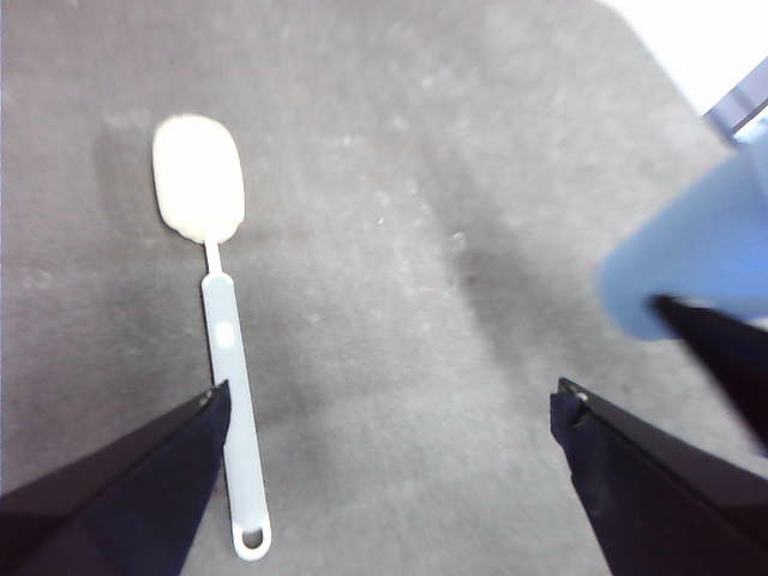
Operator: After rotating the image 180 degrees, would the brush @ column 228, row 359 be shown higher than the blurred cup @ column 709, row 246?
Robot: yes
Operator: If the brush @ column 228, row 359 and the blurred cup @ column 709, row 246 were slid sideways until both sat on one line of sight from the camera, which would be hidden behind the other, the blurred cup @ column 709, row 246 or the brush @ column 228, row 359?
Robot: the brush
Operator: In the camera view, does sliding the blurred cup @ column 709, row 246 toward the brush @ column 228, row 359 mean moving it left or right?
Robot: left
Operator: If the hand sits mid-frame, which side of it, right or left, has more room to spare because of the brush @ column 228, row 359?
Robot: right
